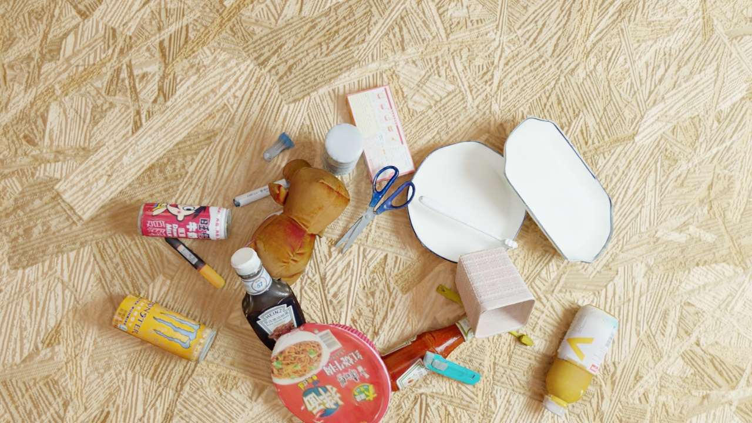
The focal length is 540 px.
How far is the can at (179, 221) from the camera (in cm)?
85.4
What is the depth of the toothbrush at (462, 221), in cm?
87.9
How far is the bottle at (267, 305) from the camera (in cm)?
80.6
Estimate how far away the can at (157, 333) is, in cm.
83.6
